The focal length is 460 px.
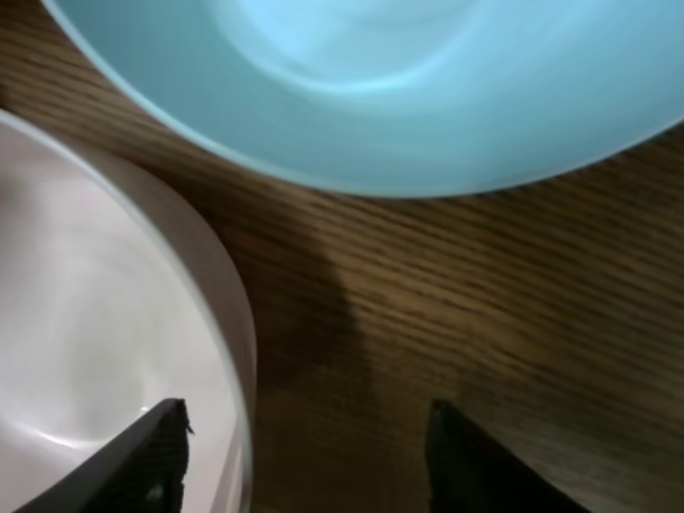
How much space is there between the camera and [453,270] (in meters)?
0.113

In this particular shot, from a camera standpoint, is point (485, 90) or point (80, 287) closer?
point (485, 90)

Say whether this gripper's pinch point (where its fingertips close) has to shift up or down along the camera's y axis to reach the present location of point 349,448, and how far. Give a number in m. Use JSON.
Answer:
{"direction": "down", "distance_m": 0.019}

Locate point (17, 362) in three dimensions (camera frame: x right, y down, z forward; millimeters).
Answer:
(-97, 32, 131)

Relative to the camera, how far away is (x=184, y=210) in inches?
4.22

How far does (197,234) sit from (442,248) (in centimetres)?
5.7

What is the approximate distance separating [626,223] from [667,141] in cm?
1.8

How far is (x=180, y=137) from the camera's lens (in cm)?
11.0

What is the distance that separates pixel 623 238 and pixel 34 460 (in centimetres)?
16.9

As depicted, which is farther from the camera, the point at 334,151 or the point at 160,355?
the point at 160,355

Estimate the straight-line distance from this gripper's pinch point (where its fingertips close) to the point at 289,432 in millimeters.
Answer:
37

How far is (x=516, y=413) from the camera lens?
120 mm

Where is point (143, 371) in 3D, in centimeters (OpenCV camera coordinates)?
(-5.6, 3.3, 12.7)

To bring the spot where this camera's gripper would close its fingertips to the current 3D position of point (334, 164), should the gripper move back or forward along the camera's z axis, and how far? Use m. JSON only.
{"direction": "back", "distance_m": 0.026}

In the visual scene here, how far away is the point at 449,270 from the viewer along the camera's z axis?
11.3 centimetres

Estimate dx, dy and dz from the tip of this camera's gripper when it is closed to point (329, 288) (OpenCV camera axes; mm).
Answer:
(4, -26, 21)

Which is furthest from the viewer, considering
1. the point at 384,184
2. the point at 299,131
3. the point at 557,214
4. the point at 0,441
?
the point at 0,441

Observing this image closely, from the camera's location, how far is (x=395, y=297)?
115mm

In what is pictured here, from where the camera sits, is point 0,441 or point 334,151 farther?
point 0,441

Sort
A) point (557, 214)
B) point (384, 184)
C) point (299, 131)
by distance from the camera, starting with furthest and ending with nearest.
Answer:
point (557, 214), point (299, 131), point (384, 184)

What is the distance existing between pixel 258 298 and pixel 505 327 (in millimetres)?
61

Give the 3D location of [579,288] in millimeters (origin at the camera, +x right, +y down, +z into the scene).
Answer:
(55, 7, 111)

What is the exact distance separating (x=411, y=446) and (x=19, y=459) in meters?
0.114

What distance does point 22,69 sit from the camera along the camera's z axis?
110 millimetres

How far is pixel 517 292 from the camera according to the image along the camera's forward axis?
0.112 meters

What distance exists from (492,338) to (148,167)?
9.5 cm

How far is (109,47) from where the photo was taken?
0.066 m
